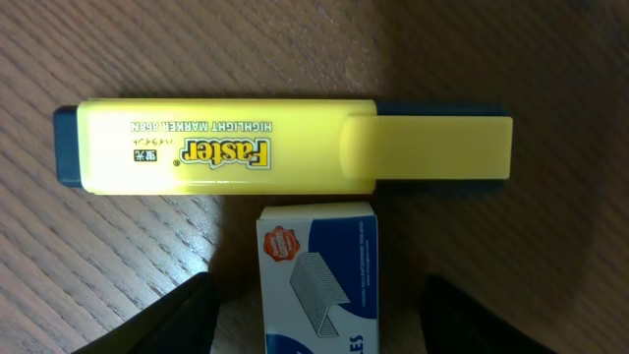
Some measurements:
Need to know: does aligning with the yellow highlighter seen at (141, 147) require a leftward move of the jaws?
Yes.
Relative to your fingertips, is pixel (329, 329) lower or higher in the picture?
Lower.
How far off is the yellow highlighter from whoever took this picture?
8.0 cm.
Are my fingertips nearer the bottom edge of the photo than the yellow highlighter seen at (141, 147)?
Yes.
